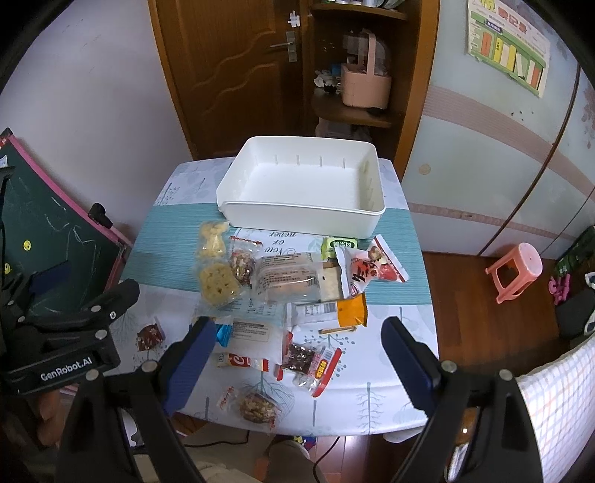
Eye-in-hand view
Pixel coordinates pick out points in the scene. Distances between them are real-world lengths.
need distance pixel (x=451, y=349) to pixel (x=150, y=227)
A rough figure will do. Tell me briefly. About 133 cm.
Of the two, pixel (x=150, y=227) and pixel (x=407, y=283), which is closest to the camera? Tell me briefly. Should be pixel (x=407, y=283).
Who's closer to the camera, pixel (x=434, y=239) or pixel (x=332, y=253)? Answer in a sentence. Pixel (x=332, y=253) is in front.
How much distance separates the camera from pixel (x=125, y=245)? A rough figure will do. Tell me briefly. Depth: 63 cm.
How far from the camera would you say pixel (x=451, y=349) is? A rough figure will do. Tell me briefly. 88 cm.
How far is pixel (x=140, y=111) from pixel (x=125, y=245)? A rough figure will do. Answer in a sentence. It comes to 82 cm.
